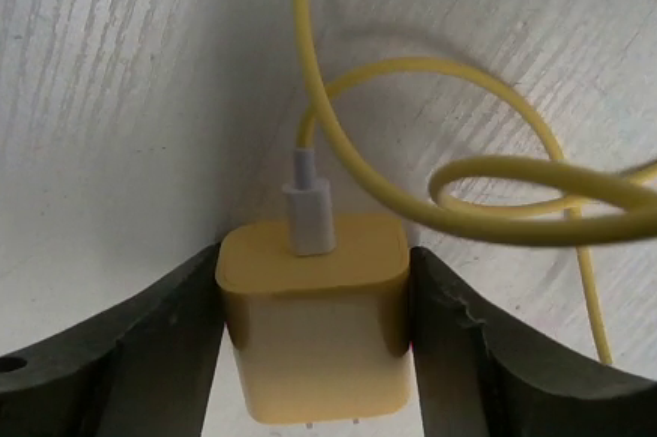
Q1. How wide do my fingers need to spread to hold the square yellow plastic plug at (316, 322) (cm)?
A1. around 3.7 cm

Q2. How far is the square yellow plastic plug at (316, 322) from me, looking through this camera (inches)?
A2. around 4.8 in

